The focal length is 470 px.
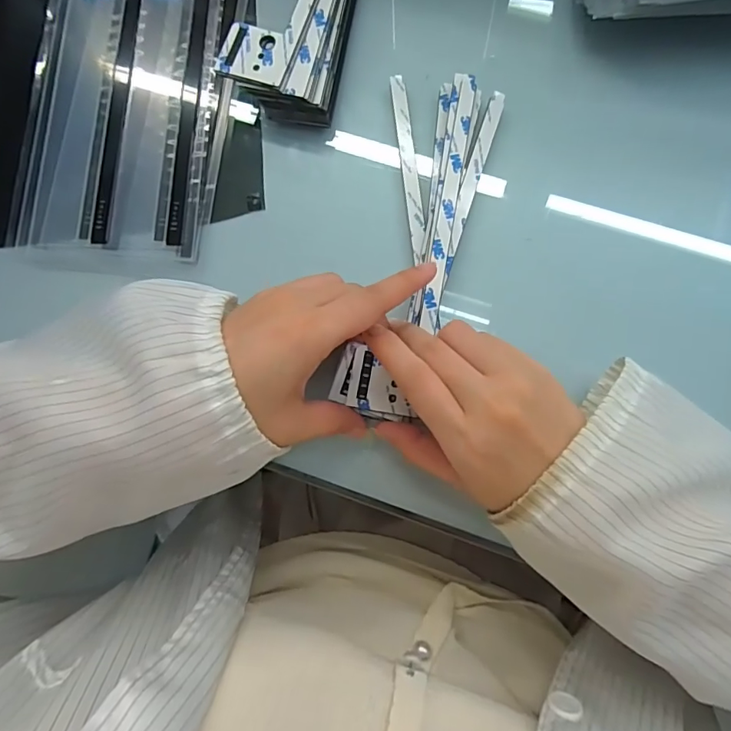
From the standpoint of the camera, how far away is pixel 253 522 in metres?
0.393

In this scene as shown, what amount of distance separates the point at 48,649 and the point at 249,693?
104 millimetres

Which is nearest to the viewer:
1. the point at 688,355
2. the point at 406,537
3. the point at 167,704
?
the point at 167,704

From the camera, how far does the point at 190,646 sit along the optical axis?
252 millimetres

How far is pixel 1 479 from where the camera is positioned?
0.230 m

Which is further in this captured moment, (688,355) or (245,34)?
(688,355)

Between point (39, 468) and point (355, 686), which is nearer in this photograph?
point (39, 468)

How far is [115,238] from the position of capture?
1.040 ft

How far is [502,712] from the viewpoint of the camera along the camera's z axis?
0.267 meters

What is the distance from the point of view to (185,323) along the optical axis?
0.227m

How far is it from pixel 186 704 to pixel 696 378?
510 millimetres

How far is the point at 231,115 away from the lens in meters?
0.313

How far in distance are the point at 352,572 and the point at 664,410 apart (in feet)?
0.783

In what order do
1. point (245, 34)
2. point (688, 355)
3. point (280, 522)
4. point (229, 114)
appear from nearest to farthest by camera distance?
point (245, 34) < point (229, 114) < point (280, 522) < point (688, 355)

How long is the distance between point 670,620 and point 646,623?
11 mm

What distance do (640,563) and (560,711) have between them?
0.109m

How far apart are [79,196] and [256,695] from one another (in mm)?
308

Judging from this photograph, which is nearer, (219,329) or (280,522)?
(219,329)

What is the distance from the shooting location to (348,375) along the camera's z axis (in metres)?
0.284

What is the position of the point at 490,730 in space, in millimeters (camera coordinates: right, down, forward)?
(63, 175, 257)

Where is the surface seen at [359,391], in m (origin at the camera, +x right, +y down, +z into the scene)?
(-0.002, 0.012, 0.283)

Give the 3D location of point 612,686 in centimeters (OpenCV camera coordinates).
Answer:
(14.4, 18.1, 29.3)

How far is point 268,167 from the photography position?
31.5 cm
